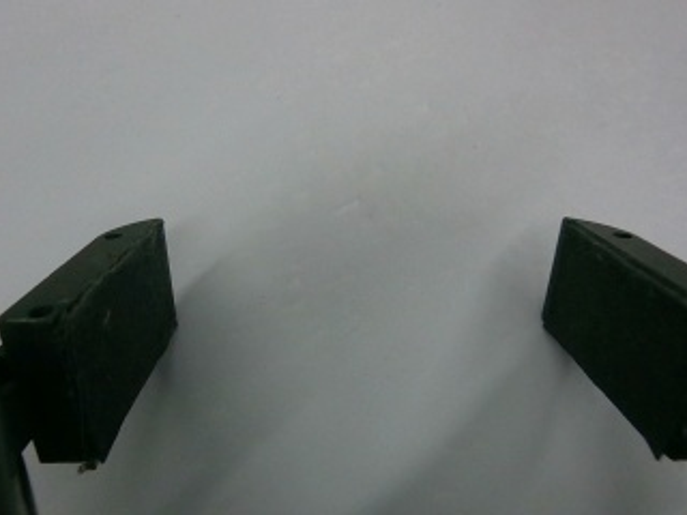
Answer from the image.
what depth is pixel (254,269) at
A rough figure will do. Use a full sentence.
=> Seen from the camera, pixel (254,269) lies at a depth of 0.12 m.
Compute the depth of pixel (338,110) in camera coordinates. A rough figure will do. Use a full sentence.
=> In camera coordinates, pixel (338,110) has a depth of 0.14 m.
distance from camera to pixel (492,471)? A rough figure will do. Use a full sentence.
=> The camera is separated from pixel (492,471) by 0.11 m.
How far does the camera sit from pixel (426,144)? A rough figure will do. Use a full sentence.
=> Measured from the camera, pixel (426,144) is 0.13 m away.
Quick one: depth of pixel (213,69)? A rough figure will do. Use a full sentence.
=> Judging by eye, pixel (213,69) is 0.14 m from the camera.
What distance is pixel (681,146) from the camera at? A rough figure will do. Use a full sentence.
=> From where the picture was taken, pixel (681,146) is about 0.14 m away.
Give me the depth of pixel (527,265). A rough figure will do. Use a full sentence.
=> Pixel (527,265) appears at a camera distance of 0.13 m.
